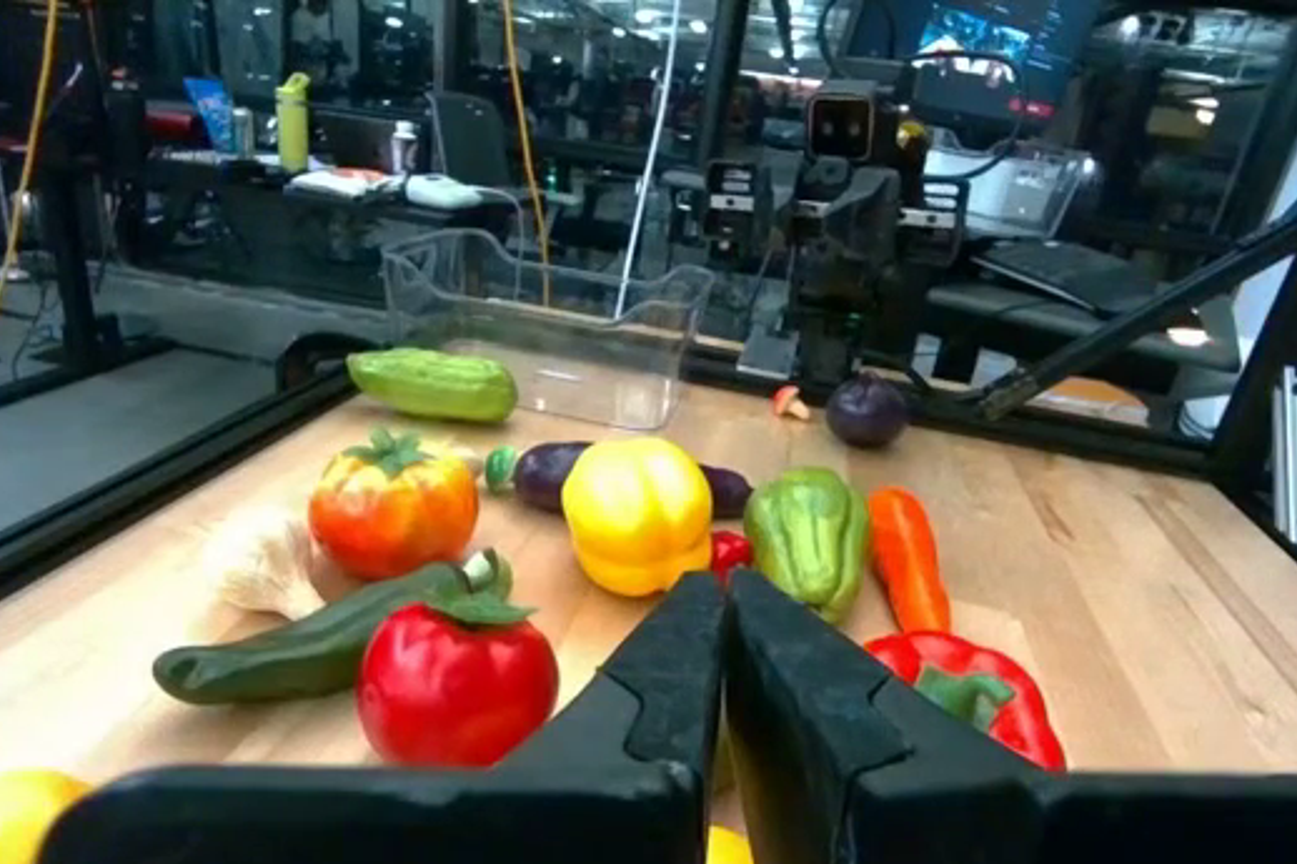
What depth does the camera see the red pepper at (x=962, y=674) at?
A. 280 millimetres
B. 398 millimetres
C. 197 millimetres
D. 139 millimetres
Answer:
A. 280 millimetres
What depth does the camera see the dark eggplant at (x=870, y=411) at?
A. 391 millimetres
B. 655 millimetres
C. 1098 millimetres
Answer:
B. 655 millimetres
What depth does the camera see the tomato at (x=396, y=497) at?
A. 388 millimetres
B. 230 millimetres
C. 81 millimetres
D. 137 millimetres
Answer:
A. 388 millimetres
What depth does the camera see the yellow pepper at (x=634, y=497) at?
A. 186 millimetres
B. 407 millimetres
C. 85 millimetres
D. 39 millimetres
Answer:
B. 407 millimetres
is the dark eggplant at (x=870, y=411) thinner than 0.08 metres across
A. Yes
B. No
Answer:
A. Yes
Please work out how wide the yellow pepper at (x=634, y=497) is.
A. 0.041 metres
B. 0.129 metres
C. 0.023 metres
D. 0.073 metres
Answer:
D. 0.073 metres
